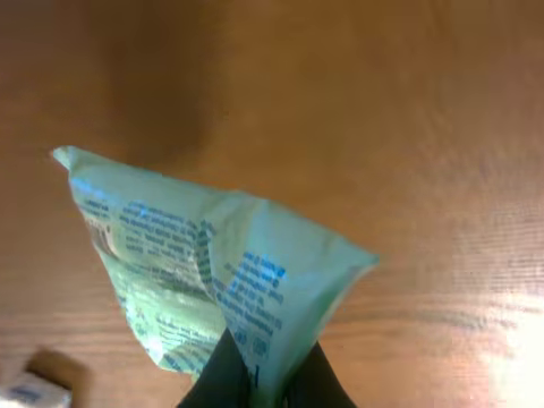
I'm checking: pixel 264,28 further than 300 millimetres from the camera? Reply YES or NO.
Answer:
NO
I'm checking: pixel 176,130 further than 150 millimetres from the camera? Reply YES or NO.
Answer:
YES
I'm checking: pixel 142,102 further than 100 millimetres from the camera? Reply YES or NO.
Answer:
YES
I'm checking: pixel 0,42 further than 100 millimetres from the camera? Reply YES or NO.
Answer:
YES
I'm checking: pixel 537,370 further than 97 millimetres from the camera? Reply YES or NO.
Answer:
YES
